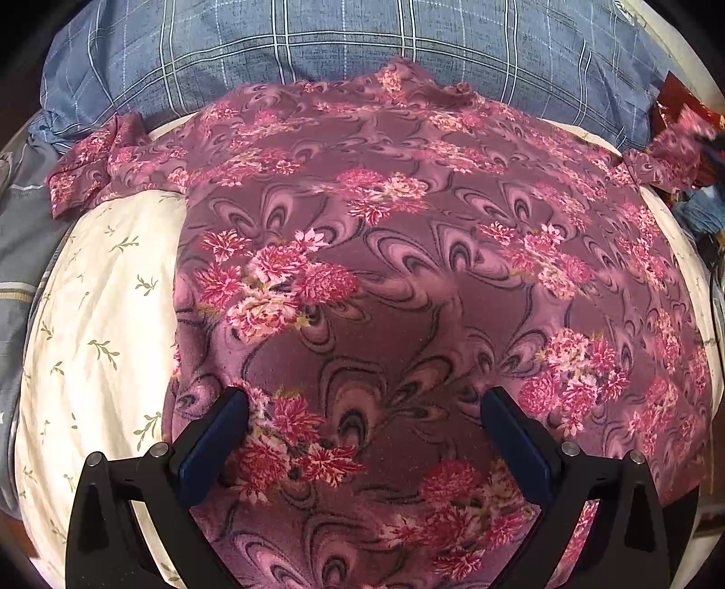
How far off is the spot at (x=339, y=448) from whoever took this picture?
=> 0.103 m
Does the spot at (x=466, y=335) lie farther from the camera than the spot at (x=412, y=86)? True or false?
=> false
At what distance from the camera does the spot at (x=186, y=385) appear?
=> 0.108 m
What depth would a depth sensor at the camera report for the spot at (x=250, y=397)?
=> 0.108 m
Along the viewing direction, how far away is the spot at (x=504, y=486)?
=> 0.094 m
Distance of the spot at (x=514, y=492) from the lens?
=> 0.091 m
